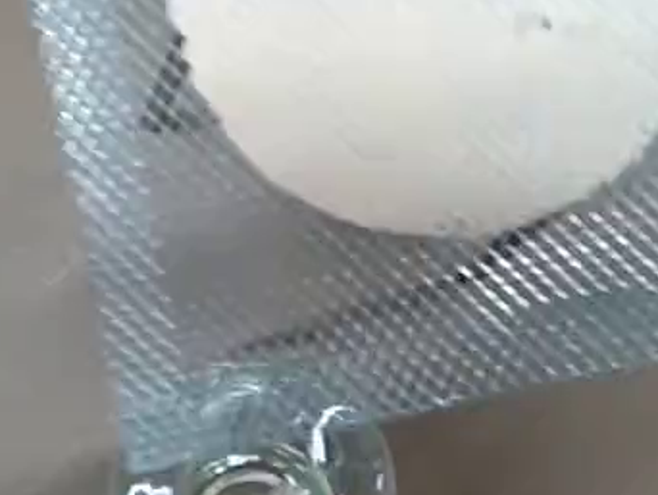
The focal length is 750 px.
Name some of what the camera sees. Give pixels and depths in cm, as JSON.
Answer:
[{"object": "tripod", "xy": [428, 95], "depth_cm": 11.6}]

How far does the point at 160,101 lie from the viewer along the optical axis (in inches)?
4.52

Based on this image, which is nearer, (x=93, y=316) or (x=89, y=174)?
(x=89, y=174)

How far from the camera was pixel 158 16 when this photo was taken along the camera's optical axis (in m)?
0.115

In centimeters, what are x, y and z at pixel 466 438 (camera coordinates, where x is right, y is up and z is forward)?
(4.6, -6.4, 24.9)

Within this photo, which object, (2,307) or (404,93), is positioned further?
(2,307)

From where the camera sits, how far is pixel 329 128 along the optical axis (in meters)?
0.116

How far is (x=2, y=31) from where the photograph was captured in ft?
0.781

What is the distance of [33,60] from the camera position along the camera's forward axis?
239 mm

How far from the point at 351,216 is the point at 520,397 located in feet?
0.518

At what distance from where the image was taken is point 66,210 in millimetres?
239

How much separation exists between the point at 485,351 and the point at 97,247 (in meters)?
0.062

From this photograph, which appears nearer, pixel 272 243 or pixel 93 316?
pixel 272 243

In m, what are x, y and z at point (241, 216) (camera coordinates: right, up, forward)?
(-0.014, 0.005, 0.115)

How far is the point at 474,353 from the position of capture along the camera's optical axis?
0.380 ft

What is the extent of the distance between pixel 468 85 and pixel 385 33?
15 millimetres

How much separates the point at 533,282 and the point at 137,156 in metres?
0.064

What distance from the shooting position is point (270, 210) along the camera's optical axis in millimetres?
115
